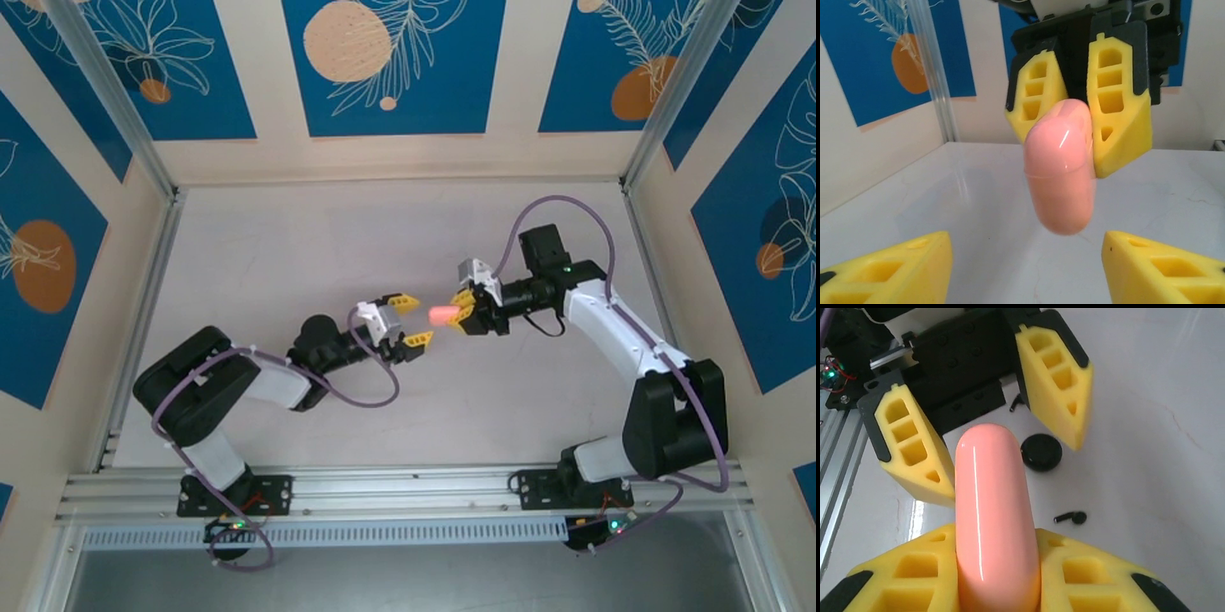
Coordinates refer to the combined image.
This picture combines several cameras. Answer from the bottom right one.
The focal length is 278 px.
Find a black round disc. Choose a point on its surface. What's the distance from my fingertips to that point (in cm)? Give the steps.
Where the fingertips would meet: at (1001, 541), depth ≈ 9.4 cm
Black round disc: at (1041, 452), depth ≈ 31.8 cm
Ahead = object depth − fingertip depth = 31.8 − 9.4 = 22.4 cm
Right of the fingertips ≈ 5.0 cm
Down from the fingertips ≈ -2.2 cm
Distance = √(ahead² + right² + down²) = √(22.4² + 5.0² + (-2.2)²) = 23.1 cm
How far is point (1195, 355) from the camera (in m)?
0.415
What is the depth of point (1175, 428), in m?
0.339
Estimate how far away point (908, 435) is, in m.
0.132
